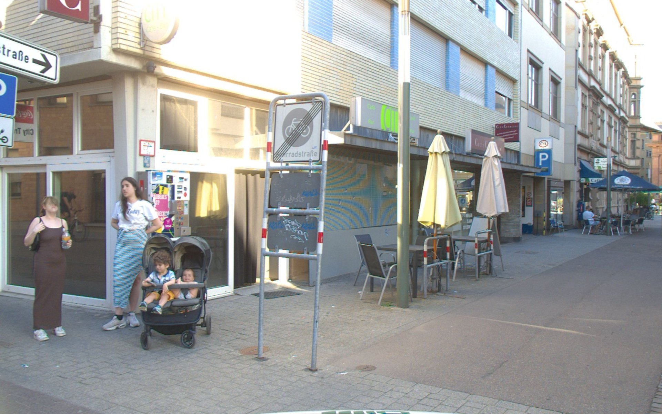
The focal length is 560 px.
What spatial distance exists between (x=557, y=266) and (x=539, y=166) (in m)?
8.23

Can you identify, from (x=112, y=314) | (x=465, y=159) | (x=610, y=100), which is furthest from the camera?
(x=610, y=100)

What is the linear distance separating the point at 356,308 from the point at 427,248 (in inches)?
58.5

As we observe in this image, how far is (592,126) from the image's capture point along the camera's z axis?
119 ft

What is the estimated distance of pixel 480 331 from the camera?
269 inches

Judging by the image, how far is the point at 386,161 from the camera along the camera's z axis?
501 inches

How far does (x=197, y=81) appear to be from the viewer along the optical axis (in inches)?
312

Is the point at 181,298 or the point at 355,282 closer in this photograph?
the point at 181,298

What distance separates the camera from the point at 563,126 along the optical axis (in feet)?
94.4

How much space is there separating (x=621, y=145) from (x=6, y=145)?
52.6 metres

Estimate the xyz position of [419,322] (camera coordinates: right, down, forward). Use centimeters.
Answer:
(110, 150, 739)

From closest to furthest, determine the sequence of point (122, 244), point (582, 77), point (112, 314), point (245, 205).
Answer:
1. point (122, 244)
2. point (112, 314)
3. point (245, 205)
4. point (582, 77)

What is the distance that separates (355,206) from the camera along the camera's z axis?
1145 centimetres

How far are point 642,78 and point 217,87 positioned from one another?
183 feet

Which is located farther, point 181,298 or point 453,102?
point 453,102

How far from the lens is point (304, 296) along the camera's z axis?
9.05 metres

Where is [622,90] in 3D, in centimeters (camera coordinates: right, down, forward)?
(2482, -937, 4834)

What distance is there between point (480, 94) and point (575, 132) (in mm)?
13855

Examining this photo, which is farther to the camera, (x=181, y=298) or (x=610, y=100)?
(x=610, y=100)

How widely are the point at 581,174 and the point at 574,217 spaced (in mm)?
2598

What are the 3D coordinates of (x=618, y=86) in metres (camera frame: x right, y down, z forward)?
(23.81, -9.42, 47.05)

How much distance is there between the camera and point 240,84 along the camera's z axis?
8.63 meters

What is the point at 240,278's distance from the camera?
30.8 feet
